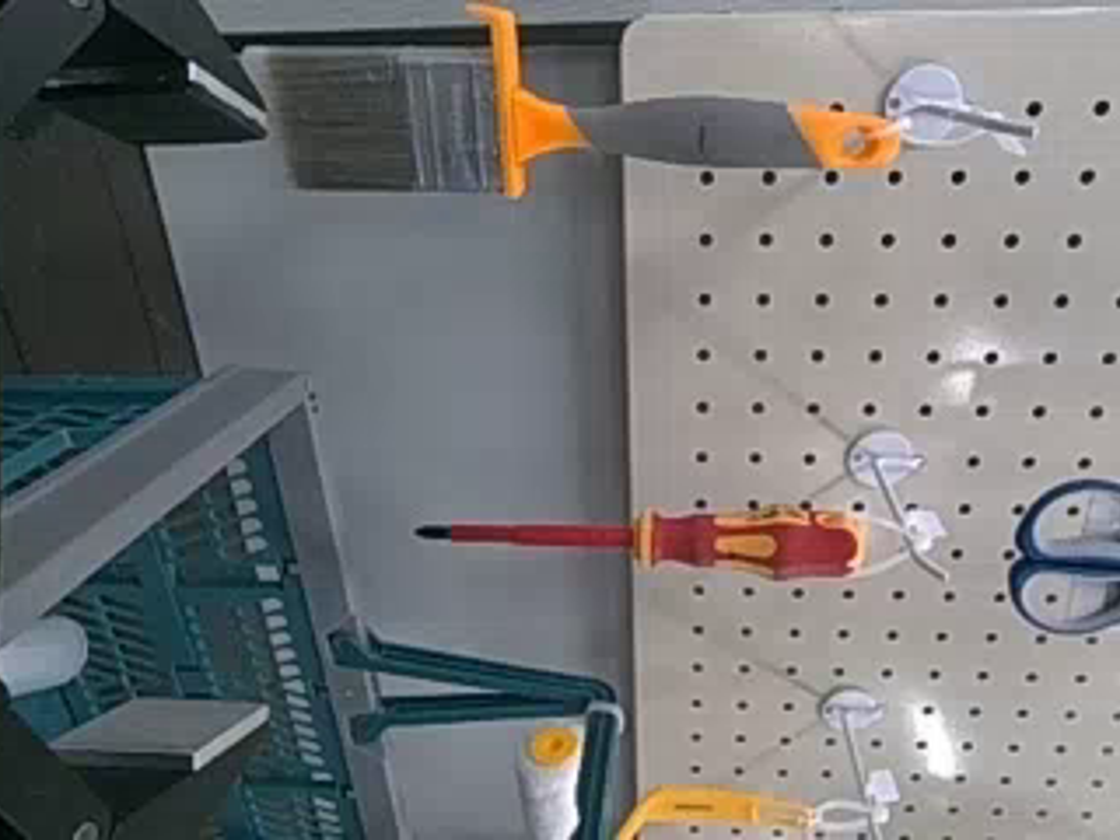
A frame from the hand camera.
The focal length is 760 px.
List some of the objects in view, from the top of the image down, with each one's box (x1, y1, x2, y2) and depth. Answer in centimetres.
paint brush: [248, 4, 903, 200], 27.4 cm
white pegboard hook: [886, 63, 1036, 154], 33.2 cm
teal plastic crate: [0, 378, 364, 840], 32.0 cm
white pegboard hook: [844, 427, 948, 581], 40.4 cm
red screwdriver: [416, 508, 868, 581], 32.7 cm
paint roller: [518, 724, 584, 840], 39.3 cm

